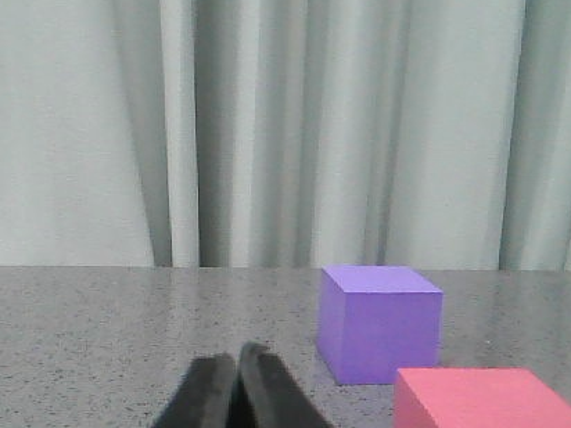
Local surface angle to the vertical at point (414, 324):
1 degree
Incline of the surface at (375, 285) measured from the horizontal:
1 degree
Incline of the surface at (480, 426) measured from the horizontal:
2 degrees
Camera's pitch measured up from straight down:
79 degrees
